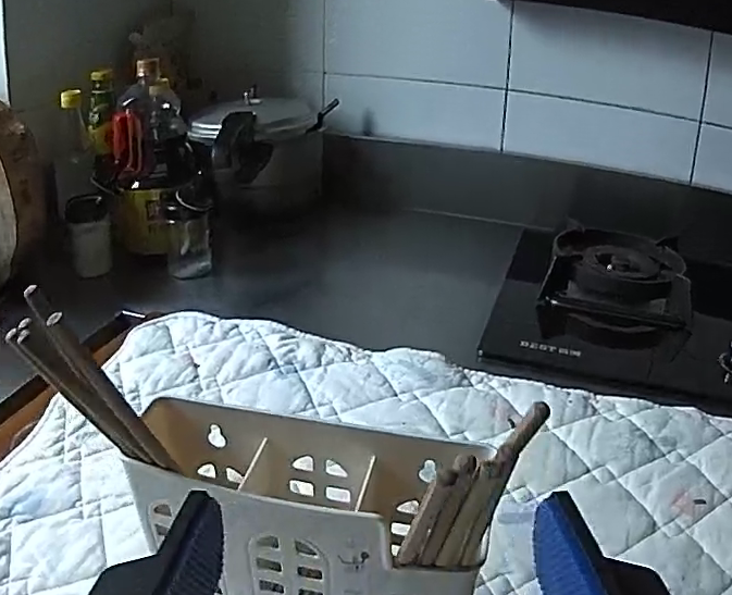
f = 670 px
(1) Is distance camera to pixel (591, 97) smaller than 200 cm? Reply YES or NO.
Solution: YES
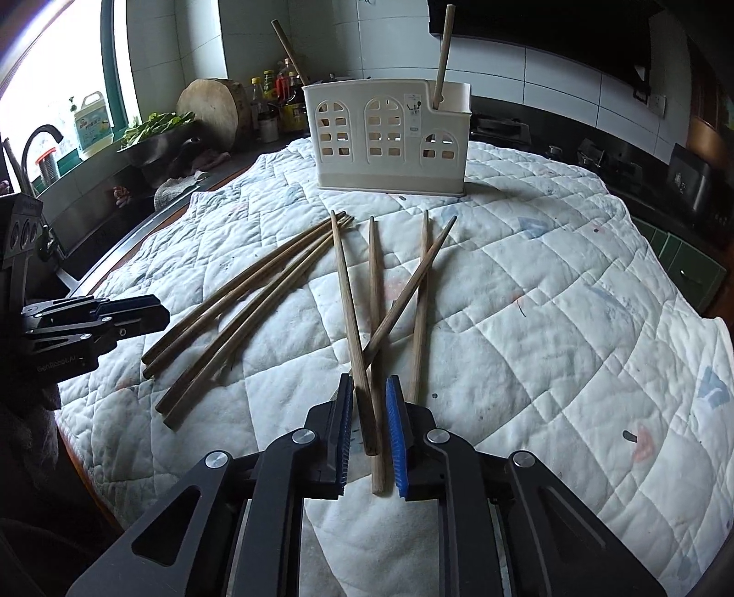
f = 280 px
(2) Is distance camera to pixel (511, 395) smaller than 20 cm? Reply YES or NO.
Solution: YES
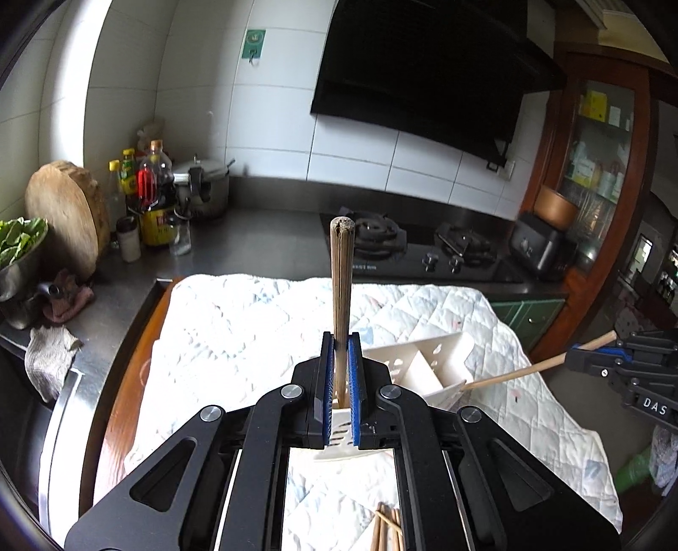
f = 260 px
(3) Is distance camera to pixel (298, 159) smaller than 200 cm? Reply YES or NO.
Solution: YES
